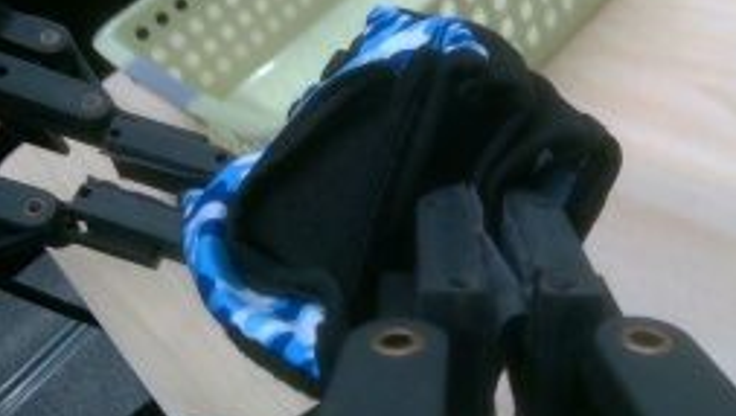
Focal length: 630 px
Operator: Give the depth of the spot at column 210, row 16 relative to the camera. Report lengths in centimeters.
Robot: Approx. 41.5 cm
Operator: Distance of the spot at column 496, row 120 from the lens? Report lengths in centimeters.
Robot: Approx. 10.0 cm
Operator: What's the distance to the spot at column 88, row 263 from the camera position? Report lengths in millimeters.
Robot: Approx. 383 mm
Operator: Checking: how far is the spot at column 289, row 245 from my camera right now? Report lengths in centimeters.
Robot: Approx. 10.9 cm
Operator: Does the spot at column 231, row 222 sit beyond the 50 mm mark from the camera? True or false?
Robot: True
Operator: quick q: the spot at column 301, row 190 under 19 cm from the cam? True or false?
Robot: True
